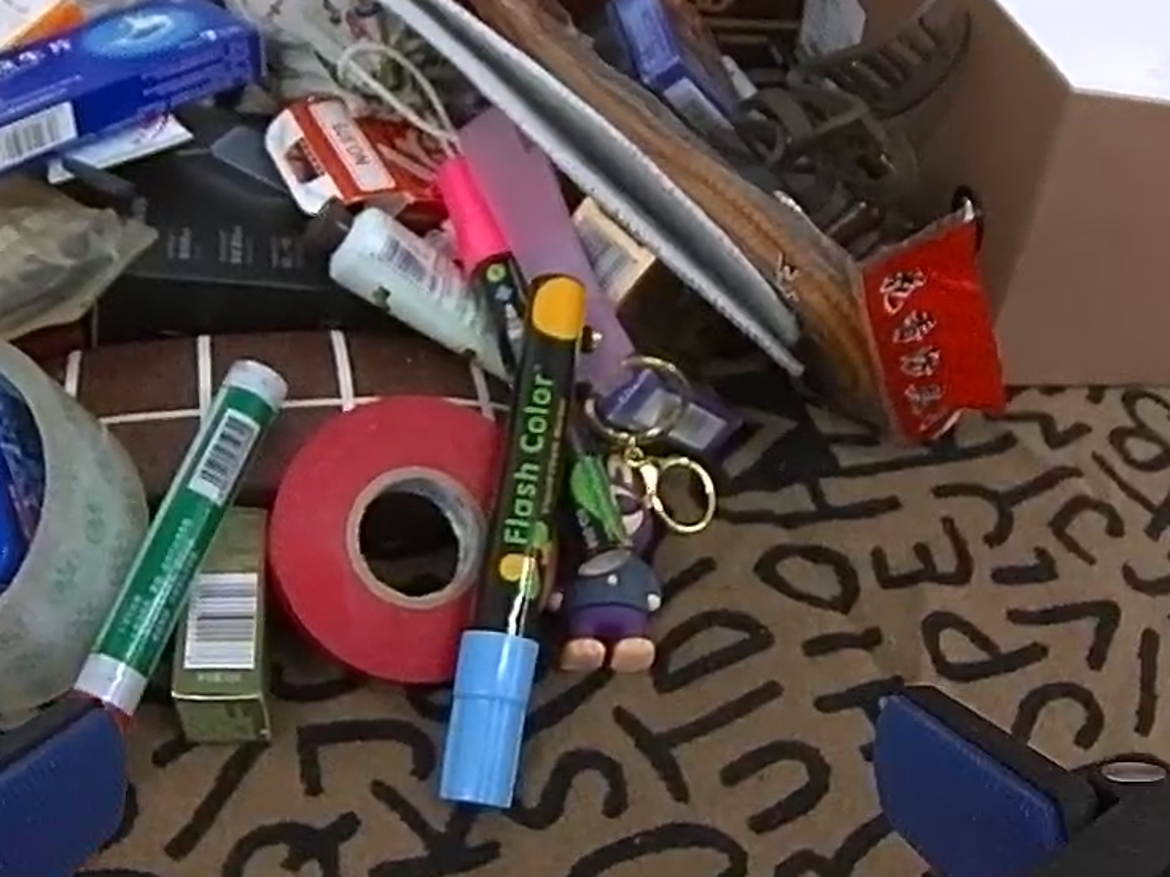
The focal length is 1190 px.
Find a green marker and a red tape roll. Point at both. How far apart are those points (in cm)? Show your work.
Green marker: at (249, 398), depth ≈ 30.8 cm
Red tape roll: at (435, 449), depth ≈ 30.8 cm
Gap across the image ≈ 5.1 cm
Depth gap = 30.8 - 30.8 = 0.0 cm
Total distance = √(gap across the image² + depth gap²) = √(5.1² + 0.0²) = 5.1 cm
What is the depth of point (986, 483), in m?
0.358
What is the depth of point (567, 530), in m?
0.309
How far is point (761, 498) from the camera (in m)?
0.355
